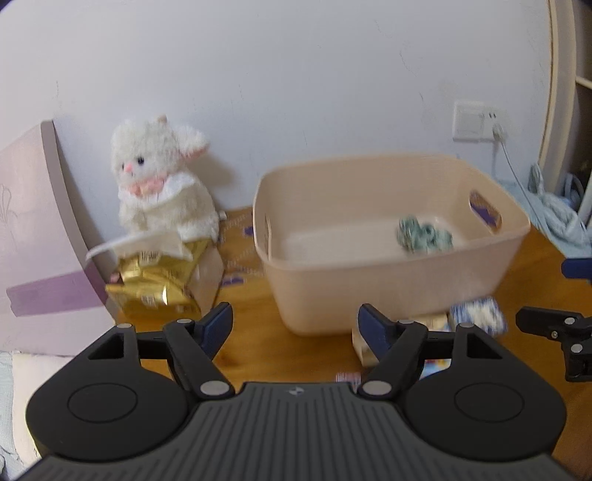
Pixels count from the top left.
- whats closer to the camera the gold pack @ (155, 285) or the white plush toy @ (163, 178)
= gold pack
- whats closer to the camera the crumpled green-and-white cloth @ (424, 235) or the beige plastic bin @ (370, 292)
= beige plastic bin
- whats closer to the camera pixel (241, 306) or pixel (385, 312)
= pixel (385, 312)
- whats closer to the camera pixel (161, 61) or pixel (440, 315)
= pixel (440, 315)
